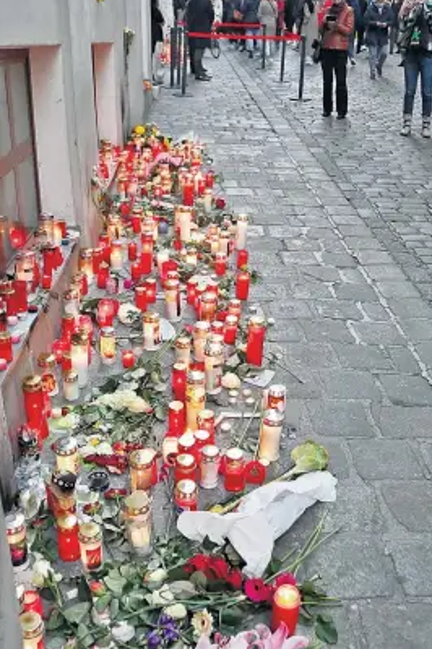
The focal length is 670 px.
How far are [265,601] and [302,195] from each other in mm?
5830

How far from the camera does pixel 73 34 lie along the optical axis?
499 centimetres

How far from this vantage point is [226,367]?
4.07 m

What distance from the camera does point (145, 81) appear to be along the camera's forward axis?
12.2 m

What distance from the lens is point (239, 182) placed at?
819 centimetres

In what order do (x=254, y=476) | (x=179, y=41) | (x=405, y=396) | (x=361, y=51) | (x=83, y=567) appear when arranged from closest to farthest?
(x=83, y=567) → (x=254, y=476) → (x=405, y=396) → (x=179, y=41) → (x=361, y=51)

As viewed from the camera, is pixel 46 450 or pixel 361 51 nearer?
pixel 46 450

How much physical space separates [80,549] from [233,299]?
8.43ft

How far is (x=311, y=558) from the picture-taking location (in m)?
2.73

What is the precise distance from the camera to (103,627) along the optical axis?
2352mm

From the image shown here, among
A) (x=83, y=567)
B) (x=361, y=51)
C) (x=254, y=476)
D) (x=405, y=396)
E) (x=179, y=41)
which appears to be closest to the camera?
(x=83, y=567)

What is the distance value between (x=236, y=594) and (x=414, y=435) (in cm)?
148

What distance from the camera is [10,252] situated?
430cm

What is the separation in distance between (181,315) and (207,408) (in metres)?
1.24

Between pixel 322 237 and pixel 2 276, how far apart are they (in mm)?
3294

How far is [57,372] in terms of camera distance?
3956mm

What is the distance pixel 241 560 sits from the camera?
2.60m

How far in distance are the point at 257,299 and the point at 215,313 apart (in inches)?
24.0

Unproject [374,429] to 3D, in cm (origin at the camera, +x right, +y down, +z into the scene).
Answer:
(83, 55, 356)

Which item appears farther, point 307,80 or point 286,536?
point 307,80

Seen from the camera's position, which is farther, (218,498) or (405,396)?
(405,396)

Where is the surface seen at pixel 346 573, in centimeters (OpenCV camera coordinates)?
(52, 98, 267)

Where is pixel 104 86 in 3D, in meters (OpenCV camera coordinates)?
(-1.36, -2.91, 8.20)
